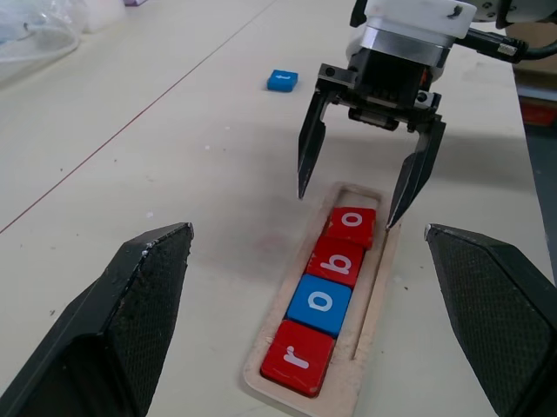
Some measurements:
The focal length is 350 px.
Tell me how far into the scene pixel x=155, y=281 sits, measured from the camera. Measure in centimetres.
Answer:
Roughly 7.5 cm.
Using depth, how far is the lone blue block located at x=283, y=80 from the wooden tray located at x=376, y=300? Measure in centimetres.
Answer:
Somewhere around 27.4 cm.
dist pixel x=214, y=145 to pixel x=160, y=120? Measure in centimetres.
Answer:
Somewhere around 7.8 cm.
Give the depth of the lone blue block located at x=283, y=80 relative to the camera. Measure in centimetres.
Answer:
Roughly 38.6 cm.
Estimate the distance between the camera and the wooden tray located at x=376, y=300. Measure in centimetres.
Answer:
Its depth is about 20.9 cm.
